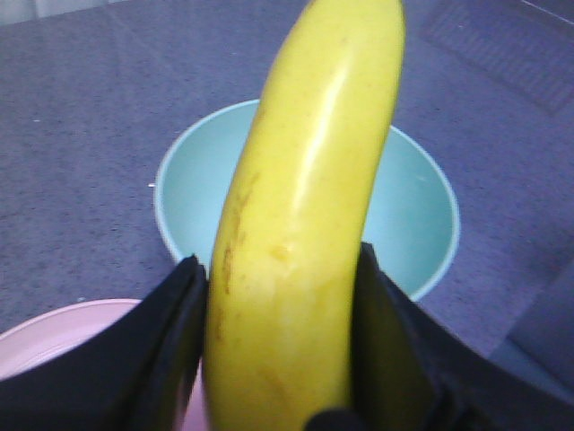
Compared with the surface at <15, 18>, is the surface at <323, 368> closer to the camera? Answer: Yes
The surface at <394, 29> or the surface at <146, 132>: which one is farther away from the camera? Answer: surface at <146, 132>
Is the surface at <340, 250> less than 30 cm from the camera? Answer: Yes
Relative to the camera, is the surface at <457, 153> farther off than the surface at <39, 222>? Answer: Yes
